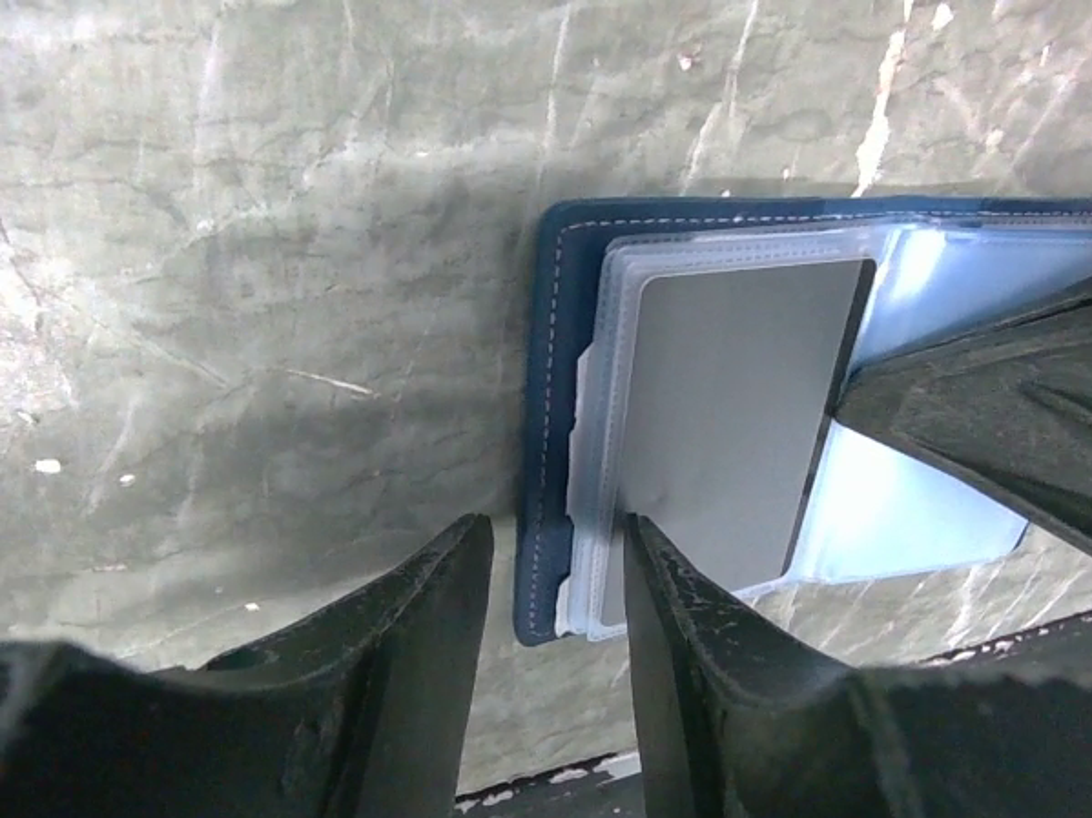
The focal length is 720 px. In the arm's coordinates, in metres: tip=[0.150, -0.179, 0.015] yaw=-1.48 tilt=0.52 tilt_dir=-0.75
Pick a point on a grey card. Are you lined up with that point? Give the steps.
Grey card: pixel (739, 410)
Going straight down, the gripper lands at: (581, 522)
Error right in the image ~ 0.035 m
Error up in the image ~ 0.021 m
Image right, in the arm's axes = (cos(yaw), sin(yaw)) = (cos(-1.48), sin(-1.48)) = (0.091, -0.996)
Image up, in the arm's axes = (-sin(yaw), cos(yaw)) = (0.996, 0.091)
Move = error right * image right + error up * image up = 0.035 * (0.091, -0.996) + 0.021 * (0.996, 0.091) = (0.024, -0.033) m
Goal = tip + move = (0.150, -0.179) + (0.024, -0.033) = (0.174, -0.212) m
Length of the move = sqrt(0.024**2 + (-0.033)**2) = 0.041 m
Lined up (within 0.02 m)? 0.041 >= 0.02, so no
